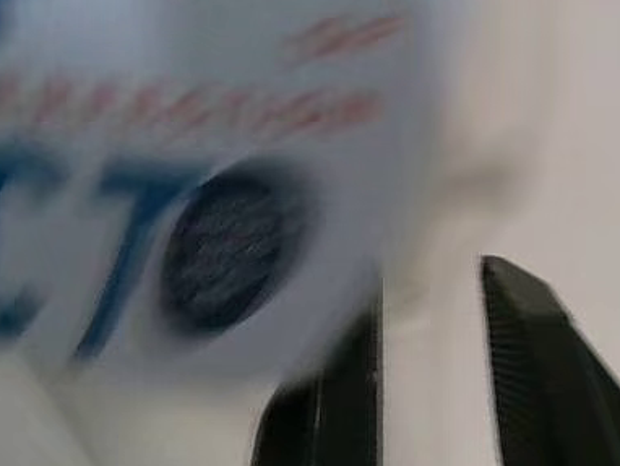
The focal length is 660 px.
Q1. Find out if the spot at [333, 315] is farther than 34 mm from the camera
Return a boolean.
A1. True

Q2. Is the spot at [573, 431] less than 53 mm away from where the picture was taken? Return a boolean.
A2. False

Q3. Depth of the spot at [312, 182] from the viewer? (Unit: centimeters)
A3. 7.7

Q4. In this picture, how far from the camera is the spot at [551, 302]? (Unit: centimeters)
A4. 8.9

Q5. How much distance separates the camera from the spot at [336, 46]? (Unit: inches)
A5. 3.0

